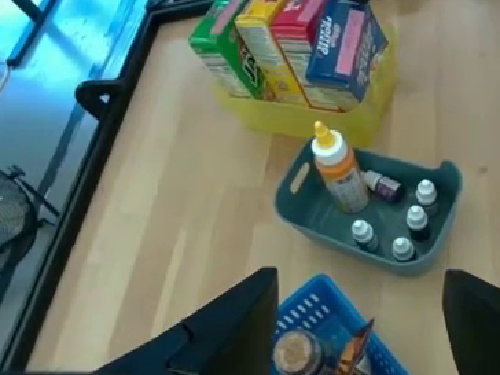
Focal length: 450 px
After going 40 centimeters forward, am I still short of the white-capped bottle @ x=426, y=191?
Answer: No
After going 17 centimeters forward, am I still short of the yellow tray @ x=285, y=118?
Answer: Yes
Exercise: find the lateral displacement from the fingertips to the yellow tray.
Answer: Left: 4.9 centimeters
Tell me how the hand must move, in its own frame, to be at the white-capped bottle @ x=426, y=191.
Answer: Right: 8.3 centimeters, down: 6.1 centimeters, forward: 27.4 centimeters
